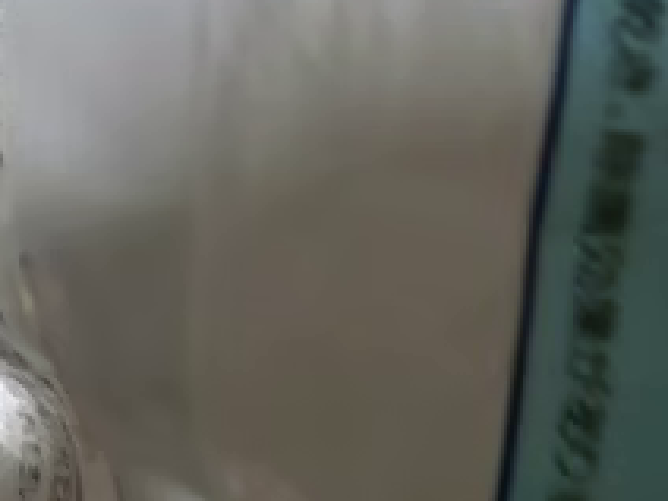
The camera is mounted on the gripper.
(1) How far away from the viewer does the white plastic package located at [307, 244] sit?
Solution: 0.065 metres
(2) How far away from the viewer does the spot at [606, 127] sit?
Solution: 0.059 metres
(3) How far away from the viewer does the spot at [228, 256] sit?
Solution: 0.067 metres
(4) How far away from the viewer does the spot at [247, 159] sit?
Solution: 0.064 metres
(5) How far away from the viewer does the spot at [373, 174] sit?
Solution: 0.062 metres
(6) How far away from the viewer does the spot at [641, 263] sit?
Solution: 0.062 metres
